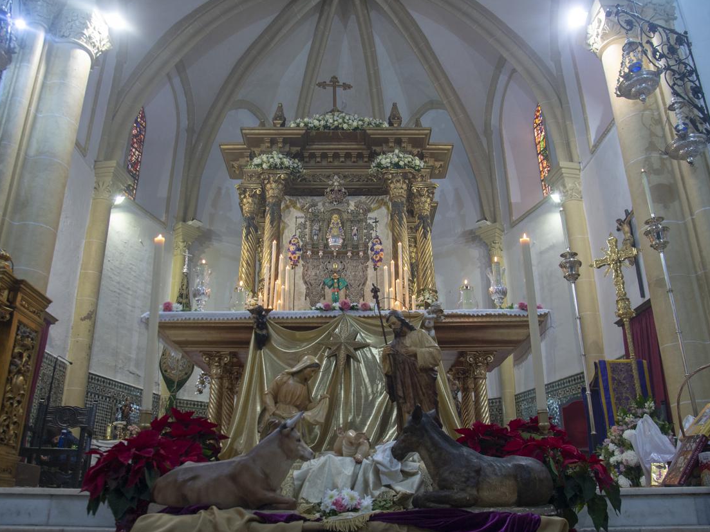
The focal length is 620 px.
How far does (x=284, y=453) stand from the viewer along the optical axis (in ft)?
12.8

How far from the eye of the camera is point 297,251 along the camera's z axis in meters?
11.8

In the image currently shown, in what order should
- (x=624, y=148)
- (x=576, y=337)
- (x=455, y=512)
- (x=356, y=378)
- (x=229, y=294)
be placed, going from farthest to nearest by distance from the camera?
1. (x=229, y=294)
2. (x=576, y=337)
3. (x=624, y=148)
4. (x=356, y=378)
5. (x=455, y=512)

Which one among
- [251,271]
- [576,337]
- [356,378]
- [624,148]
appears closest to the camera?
[356,378]

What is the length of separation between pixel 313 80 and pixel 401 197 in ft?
28.7

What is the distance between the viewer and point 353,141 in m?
12.9

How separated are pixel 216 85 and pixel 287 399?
14.4m

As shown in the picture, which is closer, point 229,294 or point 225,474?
point 225,474

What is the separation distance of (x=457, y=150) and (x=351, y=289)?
9.95 meters

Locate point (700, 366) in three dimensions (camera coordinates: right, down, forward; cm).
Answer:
(425, 124, 769)

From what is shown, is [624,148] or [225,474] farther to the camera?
[624,148]

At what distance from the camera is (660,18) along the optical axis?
9.52m

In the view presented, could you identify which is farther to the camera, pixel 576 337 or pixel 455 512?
pixel 576 337

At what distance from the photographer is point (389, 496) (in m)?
4.27

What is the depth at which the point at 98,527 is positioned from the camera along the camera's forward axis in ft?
14.4

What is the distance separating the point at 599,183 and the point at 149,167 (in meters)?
11.8

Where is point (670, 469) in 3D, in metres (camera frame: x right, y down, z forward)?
(2.93, 1.89, 5.80)

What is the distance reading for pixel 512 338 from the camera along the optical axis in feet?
29.5

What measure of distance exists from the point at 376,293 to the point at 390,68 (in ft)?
48.5

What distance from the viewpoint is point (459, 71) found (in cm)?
1854

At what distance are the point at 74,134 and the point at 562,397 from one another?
37.5 feet

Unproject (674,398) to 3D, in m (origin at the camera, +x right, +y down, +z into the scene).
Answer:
(4.18, 1.73, 8.16)

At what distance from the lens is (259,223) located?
12440mm
